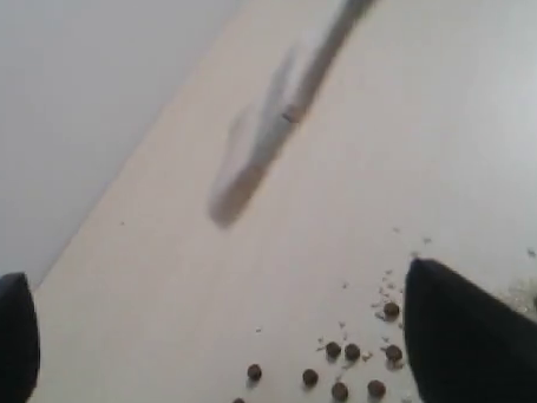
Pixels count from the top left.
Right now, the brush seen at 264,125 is 40.7 cm from the gripper tips.
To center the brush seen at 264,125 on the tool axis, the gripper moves 4.6 cm right and 8.7 cm down.
